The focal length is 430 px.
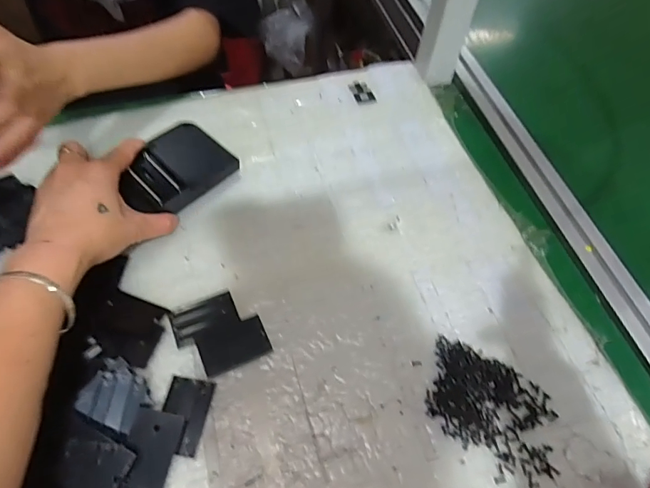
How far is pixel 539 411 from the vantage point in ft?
1.138

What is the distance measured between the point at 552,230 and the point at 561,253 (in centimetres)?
2.9

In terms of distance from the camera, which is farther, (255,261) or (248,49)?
(248,49)

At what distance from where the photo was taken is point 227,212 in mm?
431

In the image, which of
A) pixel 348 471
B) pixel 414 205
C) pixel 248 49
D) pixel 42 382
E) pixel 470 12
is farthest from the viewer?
pixel 248 49

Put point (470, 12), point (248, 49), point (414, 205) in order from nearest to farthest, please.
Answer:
point (414, 205) → point (470, 12) → point (248, 49)

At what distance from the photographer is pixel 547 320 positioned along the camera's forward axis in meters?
0.389

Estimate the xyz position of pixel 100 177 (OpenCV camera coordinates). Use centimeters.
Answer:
(-17.9, -5.3, 34.6)

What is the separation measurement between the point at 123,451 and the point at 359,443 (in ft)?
0.546

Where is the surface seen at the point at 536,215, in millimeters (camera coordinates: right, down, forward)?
(226, -31, 467)

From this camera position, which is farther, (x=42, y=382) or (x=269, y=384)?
(x=269, y=384)

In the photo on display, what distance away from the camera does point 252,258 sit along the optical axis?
1.336ft

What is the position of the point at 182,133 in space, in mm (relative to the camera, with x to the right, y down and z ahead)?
(-147, -113, 446)

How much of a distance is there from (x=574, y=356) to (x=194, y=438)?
1.038ft

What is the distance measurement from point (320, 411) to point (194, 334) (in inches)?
4.71

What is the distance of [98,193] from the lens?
13.30 inches

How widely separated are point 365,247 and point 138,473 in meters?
0.259

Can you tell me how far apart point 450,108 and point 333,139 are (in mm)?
167

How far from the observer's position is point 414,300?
15.57 inches

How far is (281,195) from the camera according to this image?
44.7 centimetres

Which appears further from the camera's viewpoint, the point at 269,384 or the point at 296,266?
the point at 296,266

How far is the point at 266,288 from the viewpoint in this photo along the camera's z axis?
1.281ft

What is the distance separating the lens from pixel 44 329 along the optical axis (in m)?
0.268
